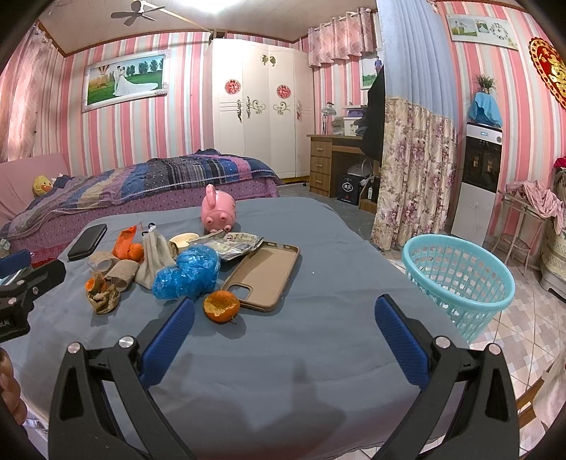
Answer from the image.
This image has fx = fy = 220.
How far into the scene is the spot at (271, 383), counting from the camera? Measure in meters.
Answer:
approx. 0.159 meters
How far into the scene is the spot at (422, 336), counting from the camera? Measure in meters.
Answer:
approx. 0.067 meters
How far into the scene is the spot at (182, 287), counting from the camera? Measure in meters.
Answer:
approx. 0.225 meters
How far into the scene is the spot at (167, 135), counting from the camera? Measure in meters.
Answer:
approx. 2.561 meters
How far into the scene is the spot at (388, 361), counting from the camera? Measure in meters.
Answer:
approx. 0.170 meters
